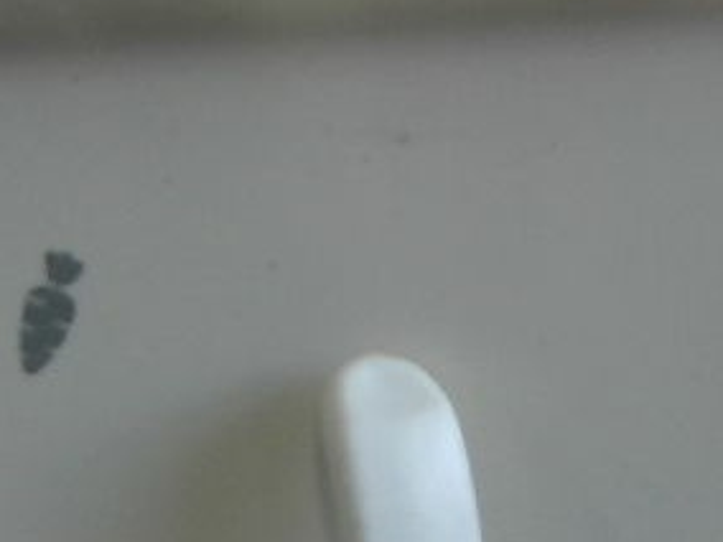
i need the depth for point 115,377
(Unit: m) Return JSON.
=> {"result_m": 0.160}
depth of point 70,291
(Unit: m) Return JSON.
=> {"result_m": 0.158}
Point 477,120 — depth, in m? Return JSON.
=> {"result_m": 0.151}
Give me the range from the camera to point 288,517. (Unit: m) Return JSON.
=> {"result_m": 0.161}
What's the z-distance of point 395,181 from the camera, in m? Return JSON.
=> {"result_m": 0.153}
